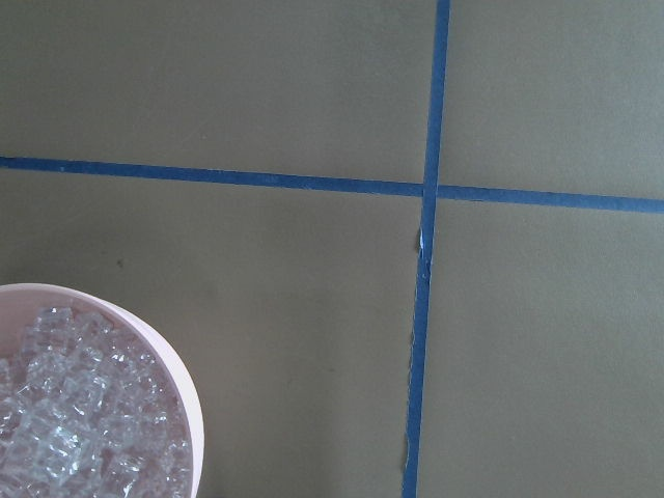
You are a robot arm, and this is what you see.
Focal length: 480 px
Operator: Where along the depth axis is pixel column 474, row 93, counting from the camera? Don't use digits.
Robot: thirty-seven centimetres
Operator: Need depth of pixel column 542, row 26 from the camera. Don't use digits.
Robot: thirty-seven centimetres
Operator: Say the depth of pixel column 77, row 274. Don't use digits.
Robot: thirty-eight centimetres
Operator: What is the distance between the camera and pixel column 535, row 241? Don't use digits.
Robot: thirty-six centimetres
